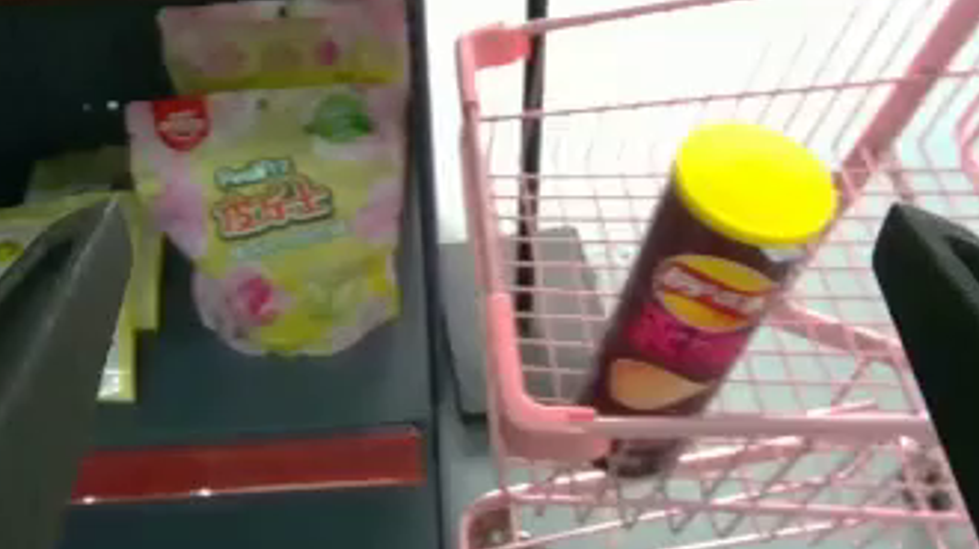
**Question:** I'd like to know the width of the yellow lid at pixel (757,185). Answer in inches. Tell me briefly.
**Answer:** About 2.5 inches across.

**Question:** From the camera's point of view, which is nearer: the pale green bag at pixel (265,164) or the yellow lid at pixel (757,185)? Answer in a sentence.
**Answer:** I'd say the yellow lid.

